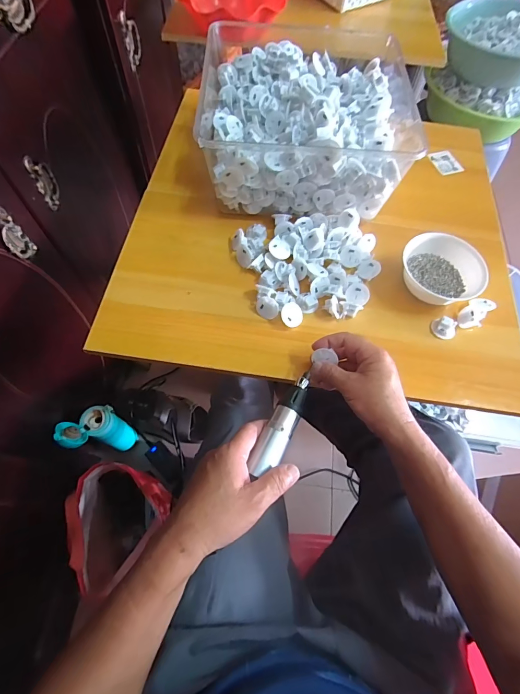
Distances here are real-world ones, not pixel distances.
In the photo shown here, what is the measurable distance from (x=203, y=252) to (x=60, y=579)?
65.2 cm

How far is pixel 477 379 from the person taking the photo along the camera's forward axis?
1.580ft

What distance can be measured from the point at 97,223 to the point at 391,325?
1.974ft

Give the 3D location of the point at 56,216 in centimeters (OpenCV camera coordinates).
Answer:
(-33.8, -21.6, 58.5)

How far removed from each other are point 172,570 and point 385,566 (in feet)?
0.91

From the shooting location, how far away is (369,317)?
50.8 cm

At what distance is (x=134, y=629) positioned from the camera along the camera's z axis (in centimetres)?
27.3

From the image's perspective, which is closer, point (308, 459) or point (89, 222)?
point (89, 222)

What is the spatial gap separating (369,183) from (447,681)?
60.4cm

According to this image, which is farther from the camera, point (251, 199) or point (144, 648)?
point (251, 199)

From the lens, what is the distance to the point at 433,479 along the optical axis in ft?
1.16

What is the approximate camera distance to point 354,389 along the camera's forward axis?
391 millimetres

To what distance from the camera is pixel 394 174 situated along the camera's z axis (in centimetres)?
48.4

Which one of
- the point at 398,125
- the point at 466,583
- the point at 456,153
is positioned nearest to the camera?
the point at 466,583

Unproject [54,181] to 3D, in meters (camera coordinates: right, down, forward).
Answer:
(-0.325, -0.262, 0.557)

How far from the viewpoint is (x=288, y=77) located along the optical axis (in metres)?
0.54

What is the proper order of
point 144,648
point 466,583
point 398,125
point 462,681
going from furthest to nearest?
point 398,125 → point 462,681 → point 466,583 → point 144,648

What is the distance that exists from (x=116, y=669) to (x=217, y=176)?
54.0 centimetres

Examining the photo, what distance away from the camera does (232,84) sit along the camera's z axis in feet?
1.83

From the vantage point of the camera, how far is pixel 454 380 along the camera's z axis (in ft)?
1.58

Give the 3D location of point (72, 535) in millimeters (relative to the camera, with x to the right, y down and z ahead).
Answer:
(-317, 319, 597)

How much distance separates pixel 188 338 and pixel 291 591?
36.5 centimetres
